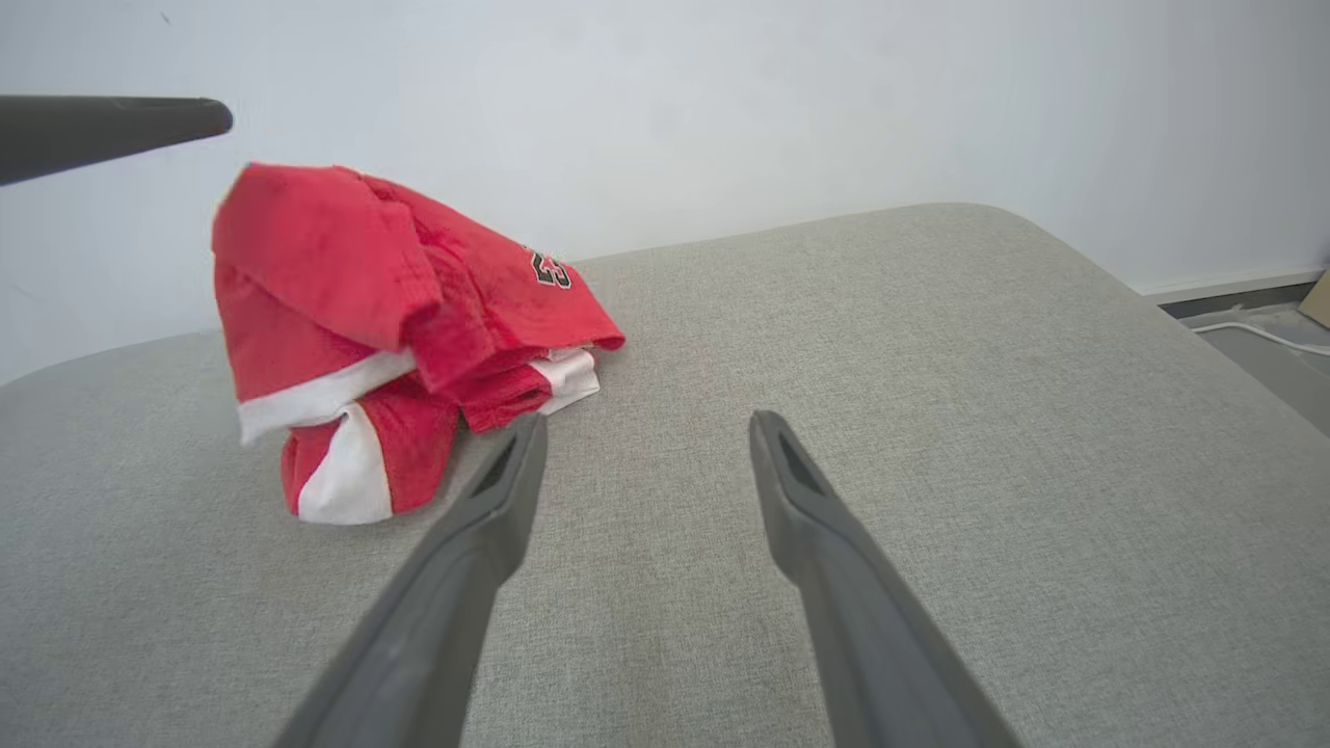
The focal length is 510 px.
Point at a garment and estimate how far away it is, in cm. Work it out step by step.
Pixel: (403, 323)
Opposite edges: (287, 166), (455, 424)
Apparent size = √((455 - 287)² + (424 - 166)²) = 308 px
True size ≈ 13.3 cm
Depth = focal length × true size / apparent size = 510 × 13.3 / 308 = 22.0 cm
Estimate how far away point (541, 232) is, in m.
0.600
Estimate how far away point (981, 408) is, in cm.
26.3
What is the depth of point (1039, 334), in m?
0.304
